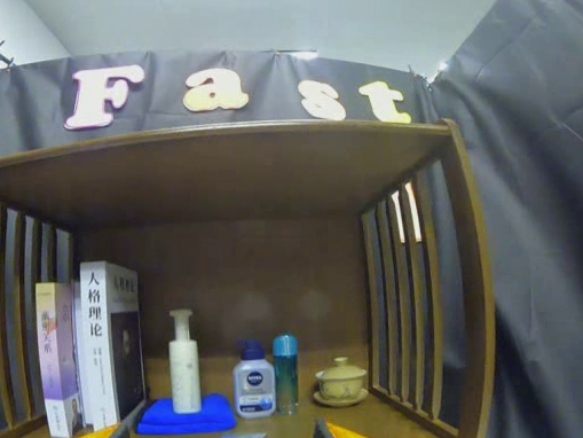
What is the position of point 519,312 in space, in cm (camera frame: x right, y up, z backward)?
(66.7, -26.2, -90.3)

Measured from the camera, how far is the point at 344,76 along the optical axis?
141.3cm

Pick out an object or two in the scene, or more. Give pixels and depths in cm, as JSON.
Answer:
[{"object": "tall white pump bottle", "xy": [183, 361], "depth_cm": 49.2}, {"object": "folded blue cloth", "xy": [171, 422], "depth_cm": 40.9}, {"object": "wooden cabinet", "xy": [218, 185], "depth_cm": 48.1}, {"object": "saucer", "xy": [341, 403], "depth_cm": 50.6}, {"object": "teal bottle", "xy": [285, 372], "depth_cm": 51.1}]

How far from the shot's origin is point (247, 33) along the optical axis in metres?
2.375

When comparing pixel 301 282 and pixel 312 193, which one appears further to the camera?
pixel 301 282

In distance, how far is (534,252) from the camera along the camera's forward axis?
949 mm

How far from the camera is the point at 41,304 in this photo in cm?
38.7

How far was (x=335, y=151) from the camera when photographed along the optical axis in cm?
40.7

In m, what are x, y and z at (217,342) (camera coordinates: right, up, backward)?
(-0.126, -0.242, -0.605)

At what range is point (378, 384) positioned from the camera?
0.578 m

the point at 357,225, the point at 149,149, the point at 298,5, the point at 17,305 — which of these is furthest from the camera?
the point at 298,5

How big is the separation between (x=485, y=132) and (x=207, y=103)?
0.998m

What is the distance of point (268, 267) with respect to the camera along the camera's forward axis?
659mm

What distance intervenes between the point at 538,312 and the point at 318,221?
72.8 cm

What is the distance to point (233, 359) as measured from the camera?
598 millimetres

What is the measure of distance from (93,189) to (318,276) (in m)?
0.414

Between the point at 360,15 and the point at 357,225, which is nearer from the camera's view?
the point at 357,225

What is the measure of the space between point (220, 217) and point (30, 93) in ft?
3.657
